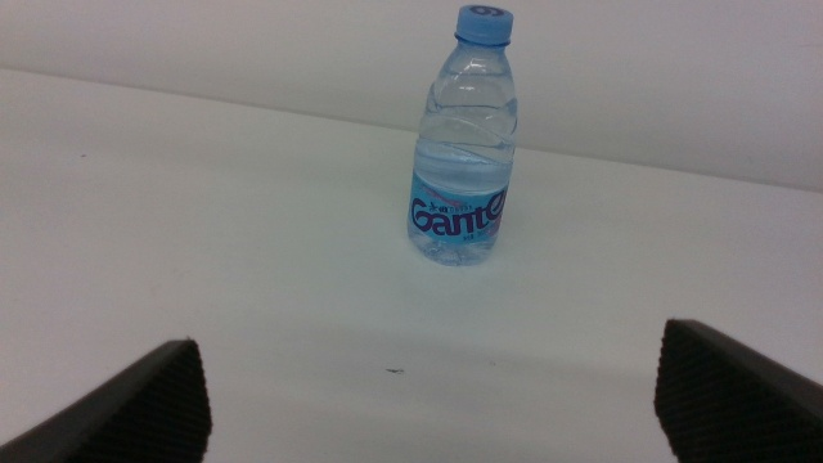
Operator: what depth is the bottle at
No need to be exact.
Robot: 0.34 meters.
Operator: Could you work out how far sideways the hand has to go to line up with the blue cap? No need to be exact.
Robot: Right: 0.03 meters.
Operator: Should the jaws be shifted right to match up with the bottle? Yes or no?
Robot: Yes.
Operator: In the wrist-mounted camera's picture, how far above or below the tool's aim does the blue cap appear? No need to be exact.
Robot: Up: 0.07 meters.
